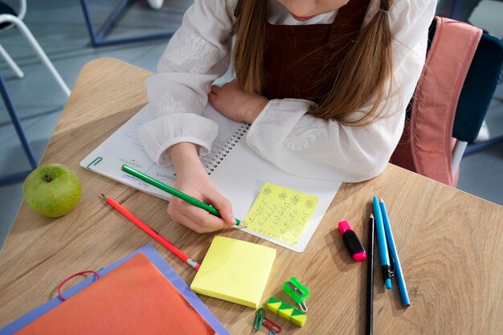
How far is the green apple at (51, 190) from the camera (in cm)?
73.2
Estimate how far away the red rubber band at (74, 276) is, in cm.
66.7
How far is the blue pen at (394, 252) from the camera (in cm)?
68.0
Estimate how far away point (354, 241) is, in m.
0.695
